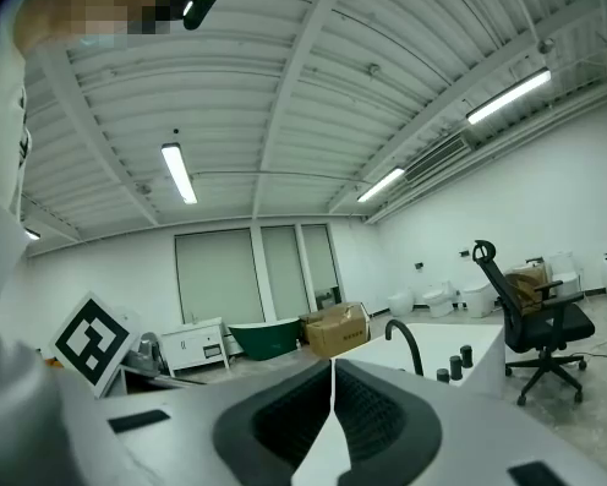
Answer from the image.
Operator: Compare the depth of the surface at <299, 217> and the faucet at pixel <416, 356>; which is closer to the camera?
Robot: Looking at the surface at <299, 217> and the faucet at pixel <416, 356>, the camera sits closer to the faucet at pixel <416, 356>.
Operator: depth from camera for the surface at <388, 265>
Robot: Along the camera's viewing axis, the surface at <388, 265> is 4.68 metres out.
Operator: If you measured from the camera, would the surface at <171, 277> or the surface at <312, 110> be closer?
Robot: Of the surface at <312, 110> and the surface at <171, 277>, the one nearer the lens is the surface at <312, 110>.
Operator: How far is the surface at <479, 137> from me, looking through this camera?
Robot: The surface at <479, 137> sits 2.19 metres from the camera.
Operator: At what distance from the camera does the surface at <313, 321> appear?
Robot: The z-distance from the camera to the surface at <313, 321> is 2.93 metres.
